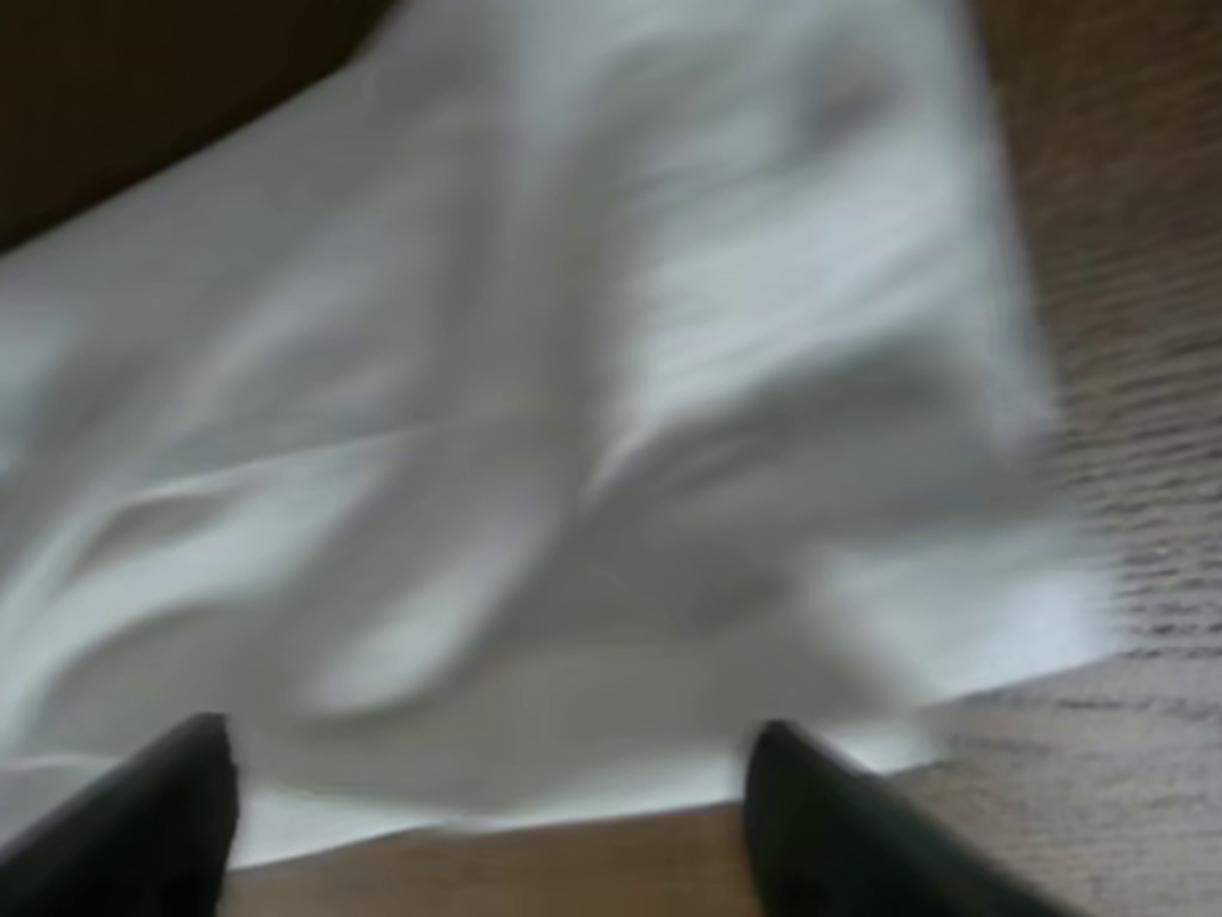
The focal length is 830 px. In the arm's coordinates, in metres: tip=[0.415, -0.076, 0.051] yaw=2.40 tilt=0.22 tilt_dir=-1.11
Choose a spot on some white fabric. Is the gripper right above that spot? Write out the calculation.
White fabric: at (464, 447)
Where the gripper would land: (557, 534)
Gap right in the image ~ -0.018 m
Gap up in the image ~ 0.015 m
Image right, in the arm's axes = (cos(yaw), sin(yaw)) = (cos(2.40), sin(2.40)) = (-0.737, 0.675)
Image up, in the arm's axes = (-sin(yaw), cos(yaw)) = (-0.675, -0.737)
Move = gap right * image right + gap up * image up = -0.018 * (-0.737, 0.675) + 0.015 * (-0.675, -0.737) = (0.003, -0.023) m
Target = tip + move = (0.415, -0.076) + (0.003, -0.023) = (0.418, -0.099) m
Length of the move = sqrt(0.003**2 + (-0.023)**2) = 0.023 m
Lined up (within 0.02 m)? 0.023 >= 0.02, so no
